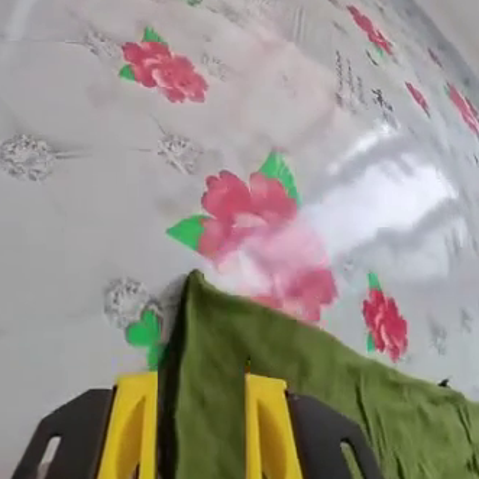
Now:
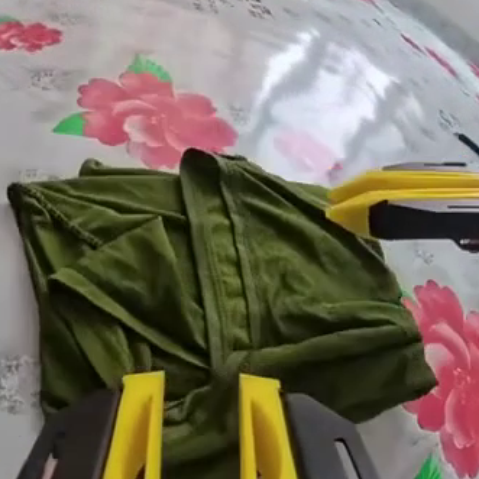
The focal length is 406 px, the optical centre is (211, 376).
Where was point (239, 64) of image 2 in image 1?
[357, 191]
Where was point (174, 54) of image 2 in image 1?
[306, 161]
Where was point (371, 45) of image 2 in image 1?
[466, 190]
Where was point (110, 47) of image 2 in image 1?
[250, 127]
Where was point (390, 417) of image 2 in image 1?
out of view
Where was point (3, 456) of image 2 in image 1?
out of view
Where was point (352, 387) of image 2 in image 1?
out of view
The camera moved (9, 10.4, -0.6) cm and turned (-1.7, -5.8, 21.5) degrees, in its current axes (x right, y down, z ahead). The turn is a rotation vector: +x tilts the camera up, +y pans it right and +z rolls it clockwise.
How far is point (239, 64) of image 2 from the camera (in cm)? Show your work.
Match in image 1: (357, 191)
Lens distortion: too large to triangulate
Depth by eye ≈ 42.7 cm
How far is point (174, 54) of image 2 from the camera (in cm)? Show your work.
Match in image 1: (306, 161)
Lens distortion: too large to triangulate
Depth by eye ≈ 38.7 cm
